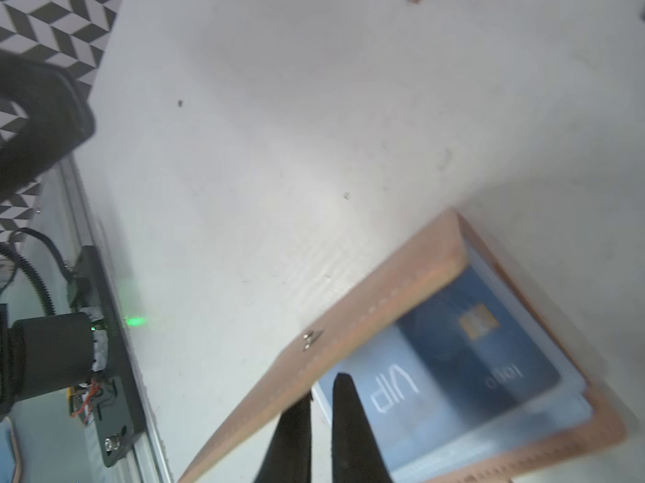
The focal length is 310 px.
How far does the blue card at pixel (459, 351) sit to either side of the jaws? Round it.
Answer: 6 cm to the right.
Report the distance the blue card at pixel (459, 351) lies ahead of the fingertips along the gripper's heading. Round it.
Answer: 2 cm.
